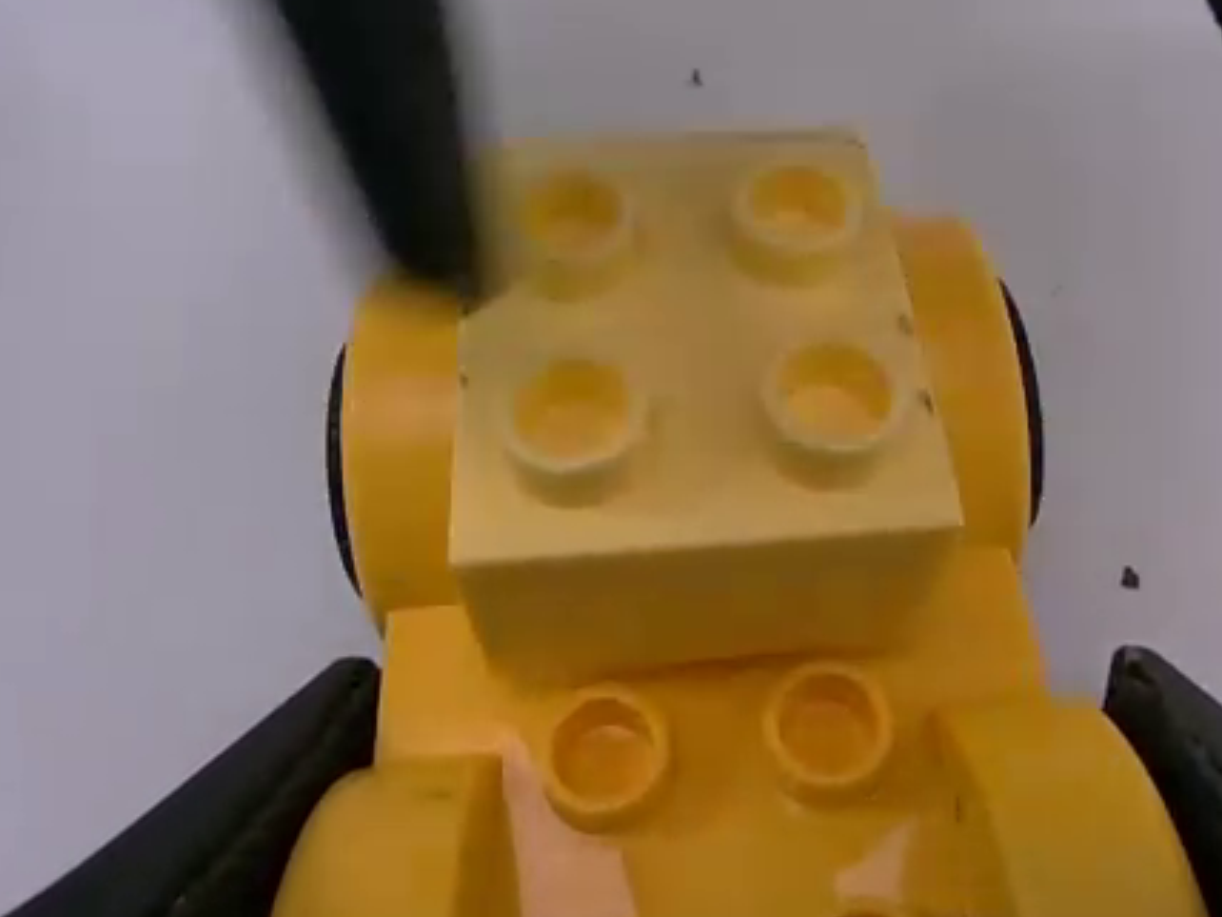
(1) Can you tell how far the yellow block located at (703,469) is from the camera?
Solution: 7.4 cm.
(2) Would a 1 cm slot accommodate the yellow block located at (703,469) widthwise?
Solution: Nope.
